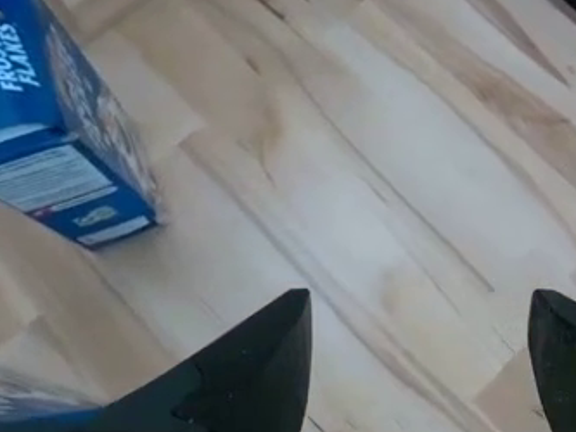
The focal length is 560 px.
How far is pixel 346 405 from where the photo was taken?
0.282 m

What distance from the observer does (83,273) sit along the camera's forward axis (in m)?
0.315

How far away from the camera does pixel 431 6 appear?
0.347 m

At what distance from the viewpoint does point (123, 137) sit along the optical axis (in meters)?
0.294

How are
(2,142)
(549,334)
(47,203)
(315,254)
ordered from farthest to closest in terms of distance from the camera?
(315,254)
(47,203)
(2,142)
(549,334)

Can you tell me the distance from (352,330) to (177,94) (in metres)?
0.172

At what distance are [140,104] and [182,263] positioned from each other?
0.100 metres

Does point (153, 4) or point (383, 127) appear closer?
point (383, 127)

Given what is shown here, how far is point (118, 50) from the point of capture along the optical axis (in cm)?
35.4

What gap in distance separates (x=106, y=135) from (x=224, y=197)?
81 mm

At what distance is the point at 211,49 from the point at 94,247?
0.136 metres

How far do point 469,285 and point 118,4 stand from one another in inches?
10.74

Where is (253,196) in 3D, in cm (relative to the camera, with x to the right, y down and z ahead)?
(-1.8, -1.1, 32.0)

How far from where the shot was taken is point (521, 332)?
0.284 m

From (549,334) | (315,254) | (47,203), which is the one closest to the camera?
(549,334)

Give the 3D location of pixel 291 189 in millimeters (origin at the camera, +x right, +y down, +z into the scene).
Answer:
(3, -15, 319)

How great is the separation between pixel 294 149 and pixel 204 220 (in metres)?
0.065

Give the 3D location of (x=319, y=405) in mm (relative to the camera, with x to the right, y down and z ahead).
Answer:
(17, 96, 284)

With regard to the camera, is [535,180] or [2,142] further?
[535,180]

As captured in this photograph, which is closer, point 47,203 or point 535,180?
point 47,203

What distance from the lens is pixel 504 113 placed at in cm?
32.1

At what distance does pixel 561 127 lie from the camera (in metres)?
0.316

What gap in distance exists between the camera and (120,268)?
31.4 cm
